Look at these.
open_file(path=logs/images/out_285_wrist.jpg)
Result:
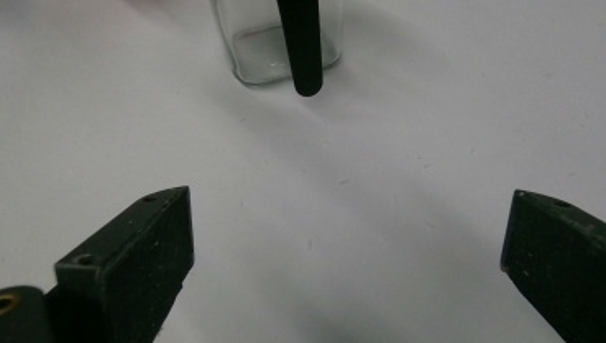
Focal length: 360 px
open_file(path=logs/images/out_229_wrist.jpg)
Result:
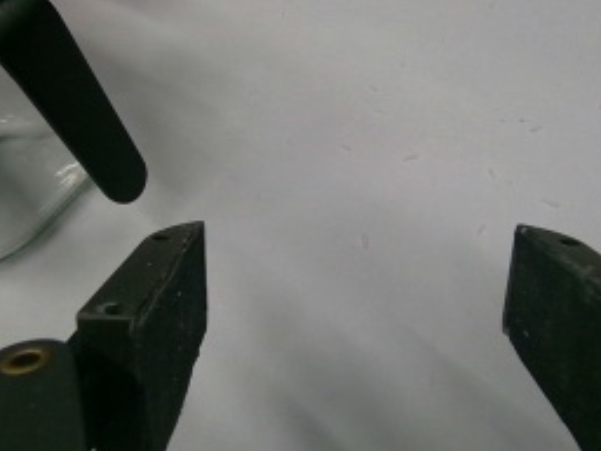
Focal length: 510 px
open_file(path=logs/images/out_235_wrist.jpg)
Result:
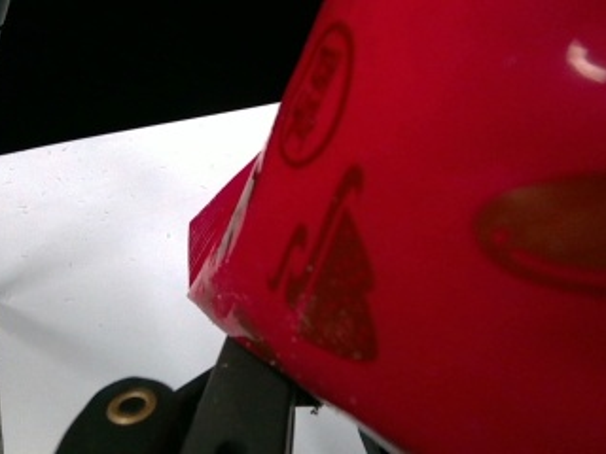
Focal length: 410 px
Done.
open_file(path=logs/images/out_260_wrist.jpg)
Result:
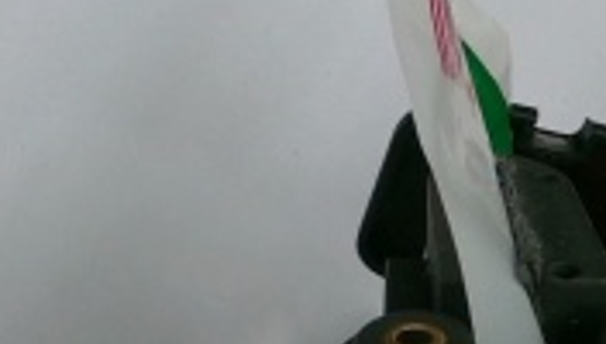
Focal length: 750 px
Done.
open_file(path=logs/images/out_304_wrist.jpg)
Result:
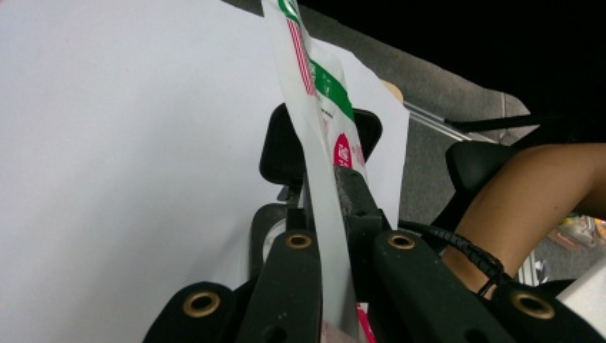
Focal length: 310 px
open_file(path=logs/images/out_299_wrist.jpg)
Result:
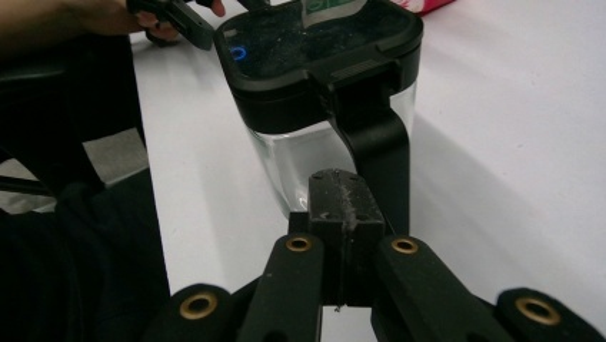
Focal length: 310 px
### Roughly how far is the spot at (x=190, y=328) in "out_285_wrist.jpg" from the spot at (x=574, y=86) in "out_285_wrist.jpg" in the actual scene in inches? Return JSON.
{"result_in": 9.6}

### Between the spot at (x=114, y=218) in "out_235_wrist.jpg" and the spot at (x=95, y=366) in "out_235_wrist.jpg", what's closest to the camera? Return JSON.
{"result": "spot at (x=95, y=366) in \"out_235_wrist.jpg\""}

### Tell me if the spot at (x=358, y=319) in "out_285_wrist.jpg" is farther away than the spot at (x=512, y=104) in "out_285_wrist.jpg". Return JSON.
{"result": false}

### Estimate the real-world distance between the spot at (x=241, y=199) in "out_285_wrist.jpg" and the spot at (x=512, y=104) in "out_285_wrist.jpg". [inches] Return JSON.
{"result_in": 6.3}

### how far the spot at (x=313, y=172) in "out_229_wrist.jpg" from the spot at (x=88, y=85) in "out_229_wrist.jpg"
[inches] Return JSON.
{"result_in": 2.9}

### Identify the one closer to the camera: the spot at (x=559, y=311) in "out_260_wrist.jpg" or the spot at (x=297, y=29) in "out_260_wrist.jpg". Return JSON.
{"result": "spot at (x=559, y=311) in \"out_260_wrist.jpg\""}

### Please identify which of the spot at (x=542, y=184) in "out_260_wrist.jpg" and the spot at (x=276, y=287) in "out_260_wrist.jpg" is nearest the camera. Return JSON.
{"result": "spot at (x=542, y=184) in \"out_260_wrist.jpg\""}

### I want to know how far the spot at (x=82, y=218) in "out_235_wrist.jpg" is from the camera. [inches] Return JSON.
{"result_in": 10.6}

